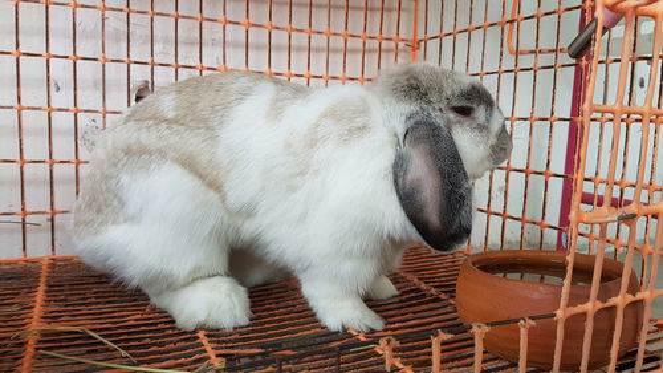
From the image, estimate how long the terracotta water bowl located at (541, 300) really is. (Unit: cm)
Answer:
15.0
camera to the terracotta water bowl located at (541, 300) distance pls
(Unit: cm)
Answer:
63.9
